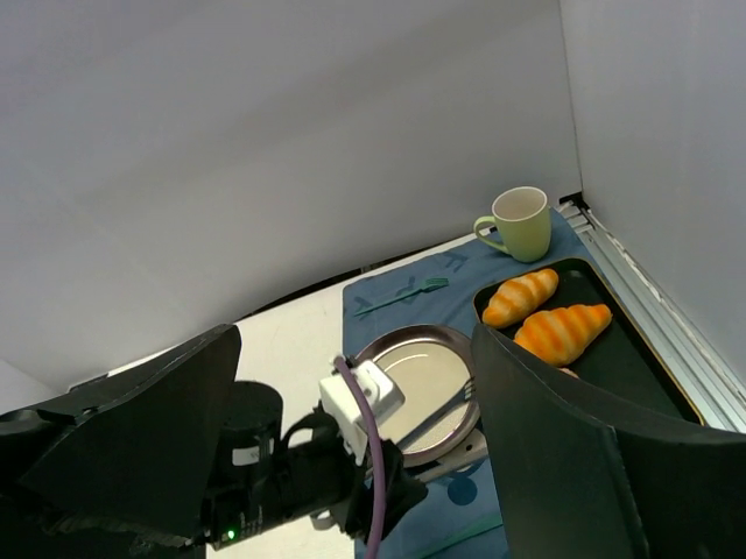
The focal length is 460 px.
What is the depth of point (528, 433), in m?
0.10
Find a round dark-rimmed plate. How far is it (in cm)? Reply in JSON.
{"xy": [426, 358], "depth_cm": 67.8}
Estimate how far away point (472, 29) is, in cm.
61.7
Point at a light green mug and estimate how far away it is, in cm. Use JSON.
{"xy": [521, 218], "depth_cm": 72.7}
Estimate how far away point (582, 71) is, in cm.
61.8
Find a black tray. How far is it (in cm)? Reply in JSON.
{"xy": [620, 361], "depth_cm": 56.9}
